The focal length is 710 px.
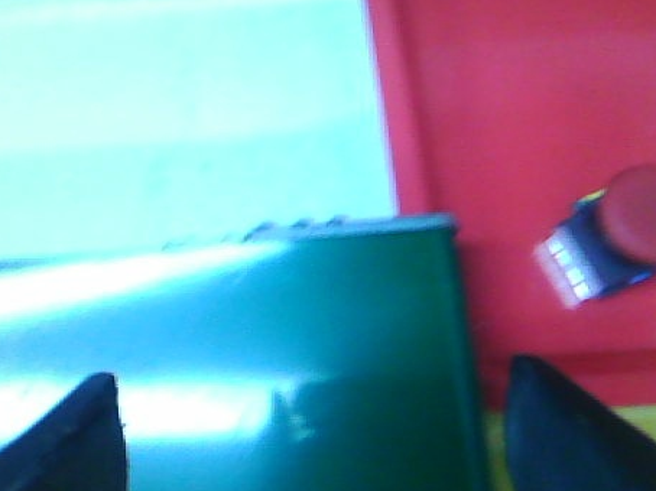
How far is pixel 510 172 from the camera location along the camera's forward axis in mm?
345

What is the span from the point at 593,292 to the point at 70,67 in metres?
0.278

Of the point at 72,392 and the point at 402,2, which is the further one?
the point at 402,2

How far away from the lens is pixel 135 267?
0.872ft

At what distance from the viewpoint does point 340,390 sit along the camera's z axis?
0.839ft

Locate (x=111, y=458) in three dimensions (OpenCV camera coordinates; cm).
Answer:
(-3.1, 3.1, 10.4)

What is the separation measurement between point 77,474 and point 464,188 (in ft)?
0.901

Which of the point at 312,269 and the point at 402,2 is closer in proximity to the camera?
the point at 312,269

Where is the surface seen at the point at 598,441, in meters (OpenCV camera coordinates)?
(0.032, 0.023, 0.087)

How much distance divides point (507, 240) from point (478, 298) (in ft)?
0.102

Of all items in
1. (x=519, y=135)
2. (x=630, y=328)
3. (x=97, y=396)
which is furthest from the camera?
(x=519, y=135)

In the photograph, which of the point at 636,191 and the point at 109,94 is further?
the point at 109,94

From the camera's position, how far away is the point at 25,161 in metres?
0.353

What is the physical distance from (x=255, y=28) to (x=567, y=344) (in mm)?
219

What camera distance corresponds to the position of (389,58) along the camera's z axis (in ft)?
1.077

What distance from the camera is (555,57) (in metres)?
0.359

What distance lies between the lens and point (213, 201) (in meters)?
0.348

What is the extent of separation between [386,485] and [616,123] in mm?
211

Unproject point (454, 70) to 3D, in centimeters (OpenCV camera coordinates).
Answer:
(6.3, -8.8, 35.7)

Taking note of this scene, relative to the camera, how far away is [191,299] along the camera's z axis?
26.3 cm

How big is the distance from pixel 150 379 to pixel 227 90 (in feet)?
0.542

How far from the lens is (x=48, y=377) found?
0.257 metres

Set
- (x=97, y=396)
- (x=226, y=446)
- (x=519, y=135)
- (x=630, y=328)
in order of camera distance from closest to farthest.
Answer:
(x=97, y=396) < (x=226, y=446) < (x=630, y=328) < (x=519, y=135)
